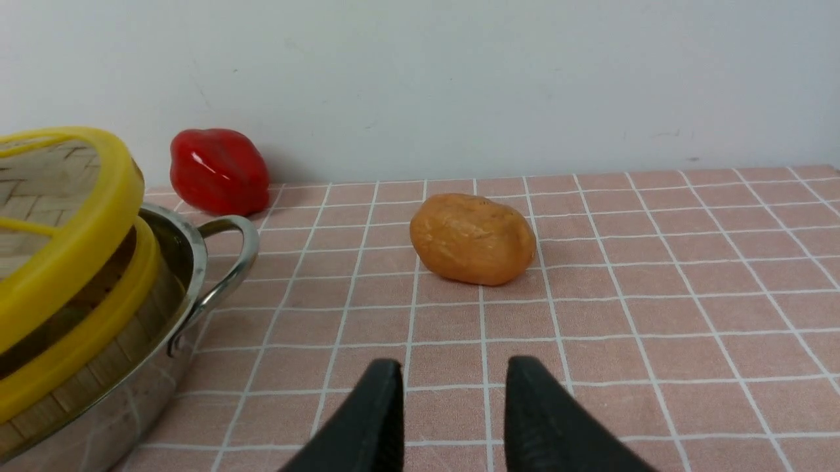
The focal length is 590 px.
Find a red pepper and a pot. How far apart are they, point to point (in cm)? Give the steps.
Red pepper: at (216, 170), depth ≈ 52.0 cm
Pot: at (164, 368), depth ≈ 31.0 cm
Difference across the image ≈ 13.8 cm
Depth difference = 52.0 - 31.0 = 21.0 cm
Straight-line distance = √(difference across the image² + depth difference²) = √(13.8² + 21.0²) = 25.1 cm
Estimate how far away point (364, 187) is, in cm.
58.1
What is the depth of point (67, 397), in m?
0.272
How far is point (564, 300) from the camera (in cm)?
40.6
